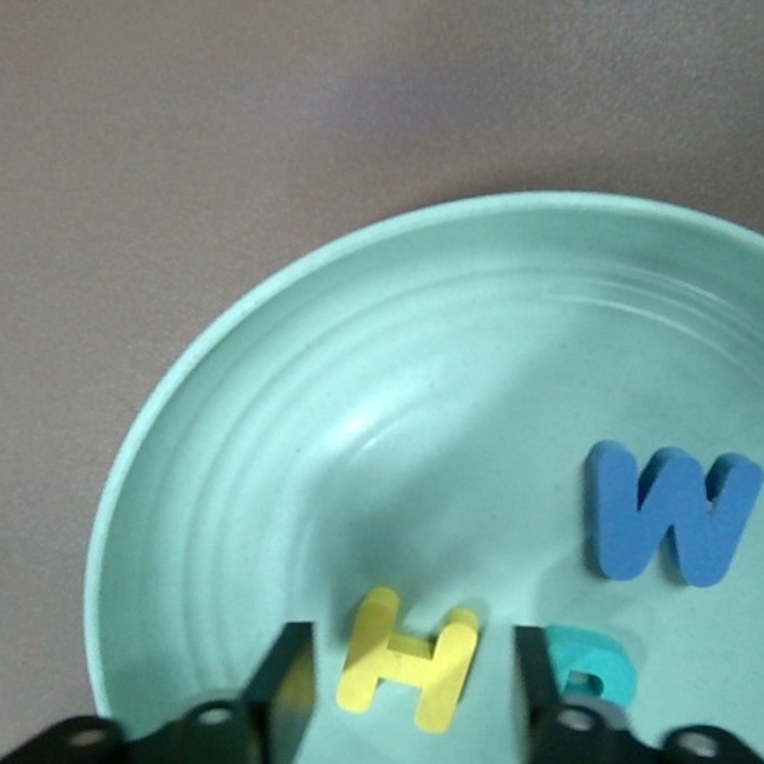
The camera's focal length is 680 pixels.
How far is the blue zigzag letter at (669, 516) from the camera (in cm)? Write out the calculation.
Real span ~ 3.6 cm
Opposite edges: (592, 508), (745, 524)
Span in the image = sqrt((745 - 592)**2 + (524 - 508)**2) = 154 px
Distance from the camera = focal length * real span / span in the image = 680 * 3.6 / 154 = 15.9 cm
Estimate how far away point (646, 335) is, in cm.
15.2
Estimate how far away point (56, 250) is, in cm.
15.4
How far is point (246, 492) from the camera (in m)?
0.16
